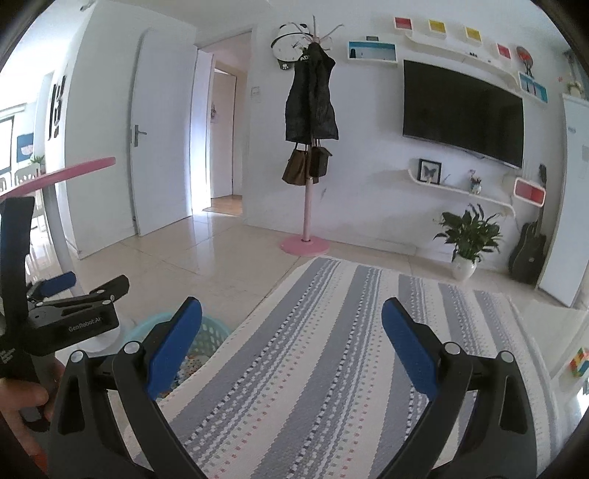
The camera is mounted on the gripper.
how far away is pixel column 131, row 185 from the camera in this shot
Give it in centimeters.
161.3 centimeters

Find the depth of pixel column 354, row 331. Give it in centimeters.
38.7 centimeters

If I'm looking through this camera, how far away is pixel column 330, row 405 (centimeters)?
24.4 centimeters

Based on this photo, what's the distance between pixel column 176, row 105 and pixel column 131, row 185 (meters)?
0.916 meters

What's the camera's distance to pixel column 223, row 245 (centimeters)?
168.6 centimeters

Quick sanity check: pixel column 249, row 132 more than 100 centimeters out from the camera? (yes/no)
yes

